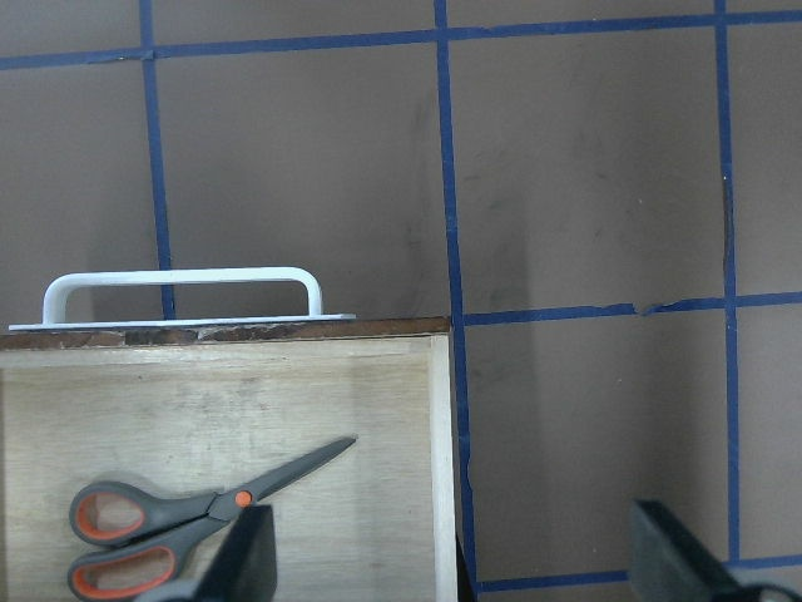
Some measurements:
Q1. In which lateral direction, left or right, does the blade at (x=277, y=479) sit relative to the gripper? Reply in plain English.
A1. My answer: left.

Q2. The scissors, left of the hand or right of it? Reply in plain English.
A2. left

Q3. can u tell if the handle at (x=113, y=513) is left or right of gripper
Reply in plain English.
A3. Looks like left.

Q4. Is the handle at (x=113, y=513) beyond where the jaws end up after a 9 centimeters advance along their pointing direction? True or false?
A4. True

Q5. How far must I push the gripper forward so the fingertips line up with the blade at (x=277, y=479)? Reply in plain English.
A5. Still 21.5 centimeters.

Q6. Teleop check — nudging the hand 10 centimeters forward, would it still be short of the scissors? True or false?
A6. True

